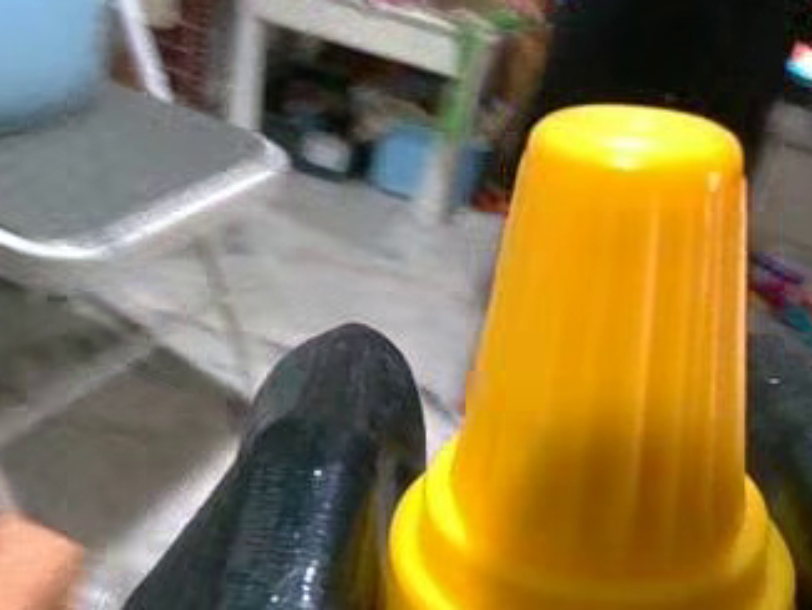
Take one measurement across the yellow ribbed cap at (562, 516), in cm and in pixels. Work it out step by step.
True size ~ 2.6 cm
Opposite edges: (394, 511), (775, 524)
Apparent size = sqrt((775 - 394)**2 + (524 - 511)**2) = 381 px
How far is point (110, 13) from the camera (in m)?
1.144
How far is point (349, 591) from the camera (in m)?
0.066
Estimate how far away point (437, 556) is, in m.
0.066
